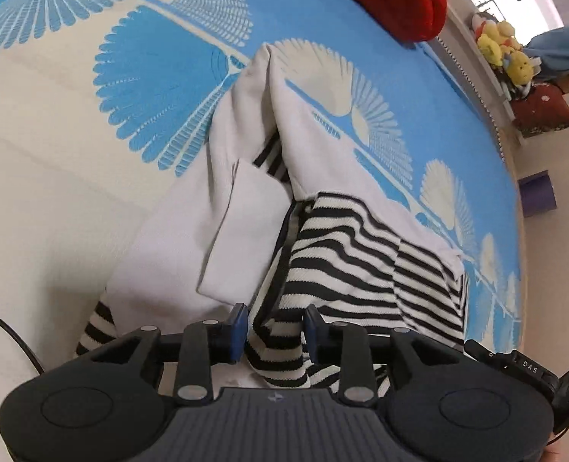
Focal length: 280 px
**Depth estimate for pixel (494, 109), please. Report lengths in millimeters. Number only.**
1013

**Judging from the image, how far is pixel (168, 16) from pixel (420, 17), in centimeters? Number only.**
58.8

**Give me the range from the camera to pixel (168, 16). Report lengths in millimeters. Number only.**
187

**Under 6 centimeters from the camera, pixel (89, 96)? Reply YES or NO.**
NO.

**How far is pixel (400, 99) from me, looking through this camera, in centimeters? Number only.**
39.7

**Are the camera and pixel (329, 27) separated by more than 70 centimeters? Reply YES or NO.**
NO.

